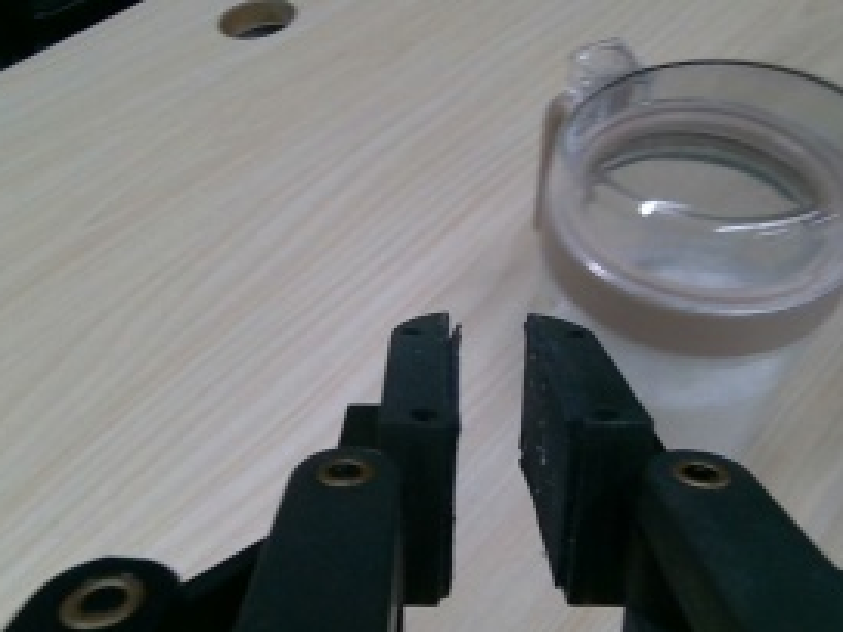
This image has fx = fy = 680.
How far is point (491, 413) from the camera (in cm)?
24.6
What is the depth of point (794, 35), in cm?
37.2
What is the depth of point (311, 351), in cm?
26.7
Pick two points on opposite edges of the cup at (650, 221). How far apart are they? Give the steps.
Real size ≈ 7.9 cm
Opposite edges: (541, 176), (835, 299)
Size in pixels = √((835 − 541)² + (299 − 176)²) = 319 px
